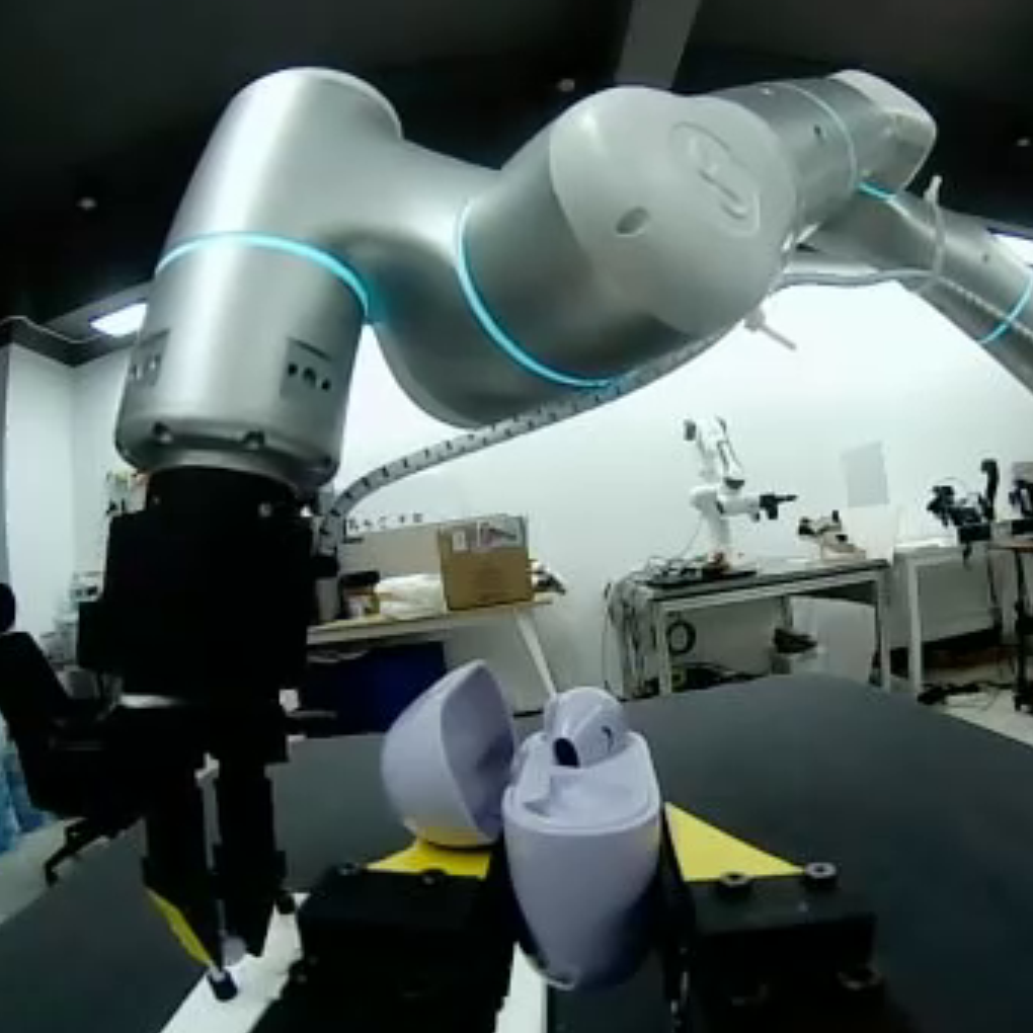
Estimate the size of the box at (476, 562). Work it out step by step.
True size ≈ 33.1 cm
Endpoints: (442, 567), (526, 556)
Apparent size = √((526 - 442)² + (567 - 556)²) = 85 px
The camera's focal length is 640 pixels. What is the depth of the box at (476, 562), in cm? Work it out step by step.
Distance from the camera = focal length × true size / apparent size = 640 × 33.1 / 85 = 249.2 cm
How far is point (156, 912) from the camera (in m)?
0.27
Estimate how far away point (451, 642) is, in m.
3.02
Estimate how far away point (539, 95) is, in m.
2.55
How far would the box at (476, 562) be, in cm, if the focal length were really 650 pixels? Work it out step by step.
Distance from the camera = focal length × true size / apparent size = 650 × 33.1 / 85 = 253.1 cm
